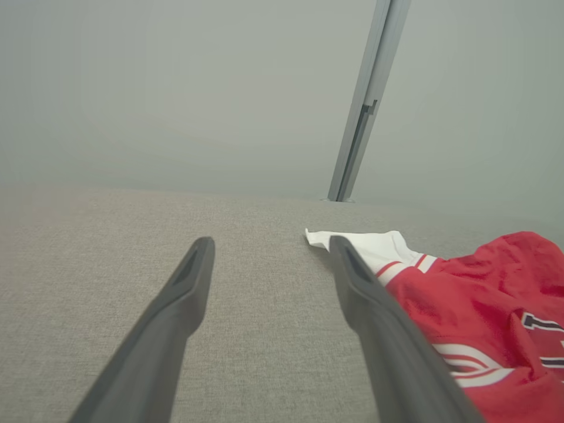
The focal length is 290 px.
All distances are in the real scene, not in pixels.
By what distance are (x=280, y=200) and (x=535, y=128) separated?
793mm

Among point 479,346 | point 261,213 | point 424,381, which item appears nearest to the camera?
point 424,381

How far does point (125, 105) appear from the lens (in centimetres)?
60.1

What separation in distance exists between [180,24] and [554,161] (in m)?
1.054

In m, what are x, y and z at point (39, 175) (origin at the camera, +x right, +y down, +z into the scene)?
(-0.545, -0.082, 0.630)

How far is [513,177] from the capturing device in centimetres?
85.4

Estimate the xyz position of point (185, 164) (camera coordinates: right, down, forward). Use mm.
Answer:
(-227, -111, 684)

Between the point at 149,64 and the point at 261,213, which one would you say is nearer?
the point at 261,213

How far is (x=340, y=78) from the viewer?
0.658m

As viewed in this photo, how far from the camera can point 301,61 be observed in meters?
0.628

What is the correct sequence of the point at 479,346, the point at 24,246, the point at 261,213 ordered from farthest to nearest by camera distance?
the point at 261,213 > the point at 24,246 > the point at 479,346

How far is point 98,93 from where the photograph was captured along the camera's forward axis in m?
0.581

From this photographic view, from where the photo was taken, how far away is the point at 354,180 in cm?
80.4

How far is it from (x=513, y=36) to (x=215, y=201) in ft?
2.557

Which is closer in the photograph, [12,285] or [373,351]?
[373,351]

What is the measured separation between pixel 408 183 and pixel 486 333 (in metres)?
0.654

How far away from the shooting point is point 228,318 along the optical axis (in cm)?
22.7

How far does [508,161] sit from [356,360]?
887mm

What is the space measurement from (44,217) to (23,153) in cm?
42.0

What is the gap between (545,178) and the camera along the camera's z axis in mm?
867

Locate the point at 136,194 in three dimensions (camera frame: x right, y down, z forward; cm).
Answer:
(-20.7, -2.4, 40.7)

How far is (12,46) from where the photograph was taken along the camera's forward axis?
20.21 inches
